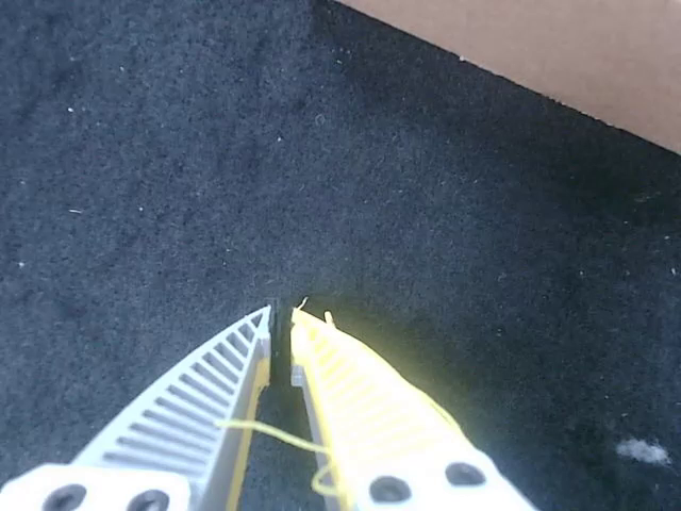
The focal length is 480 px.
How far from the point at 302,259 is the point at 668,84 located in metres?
0.102

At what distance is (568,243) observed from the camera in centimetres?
13.9

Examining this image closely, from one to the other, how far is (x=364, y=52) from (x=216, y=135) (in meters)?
0.050

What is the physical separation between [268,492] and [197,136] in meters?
0.100

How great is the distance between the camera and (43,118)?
0.450 feet

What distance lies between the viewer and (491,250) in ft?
0.452

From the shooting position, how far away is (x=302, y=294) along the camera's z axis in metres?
0.135

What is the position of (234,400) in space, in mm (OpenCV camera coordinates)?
(-18, 28, 91)

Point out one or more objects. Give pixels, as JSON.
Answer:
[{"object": "yellow thread", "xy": [271, 431]}]

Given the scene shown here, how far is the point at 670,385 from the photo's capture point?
0.137 meters

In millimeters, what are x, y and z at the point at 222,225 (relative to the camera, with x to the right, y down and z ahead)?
(-30, -7, 136)

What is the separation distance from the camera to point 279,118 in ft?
0.457

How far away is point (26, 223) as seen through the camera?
13.4cm

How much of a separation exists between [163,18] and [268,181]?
5.7cm

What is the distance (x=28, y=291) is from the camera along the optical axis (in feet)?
0.434
